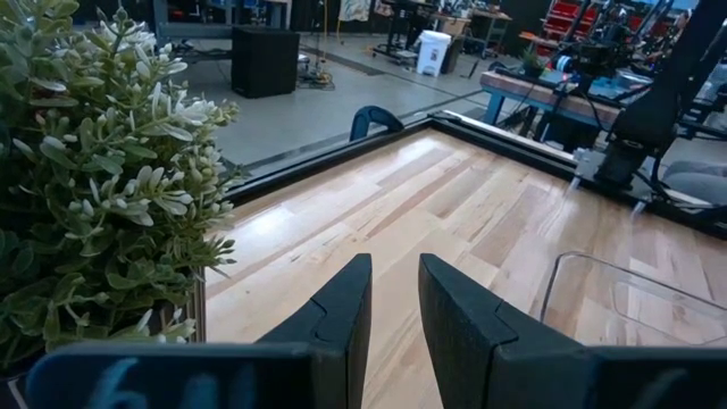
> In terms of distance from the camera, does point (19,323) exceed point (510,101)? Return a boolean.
false
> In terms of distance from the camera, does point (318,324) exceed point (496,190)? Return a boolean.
false
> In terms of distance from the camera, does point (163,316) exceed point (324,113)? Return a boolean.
false
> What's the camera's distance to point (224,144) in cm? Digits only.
249.1
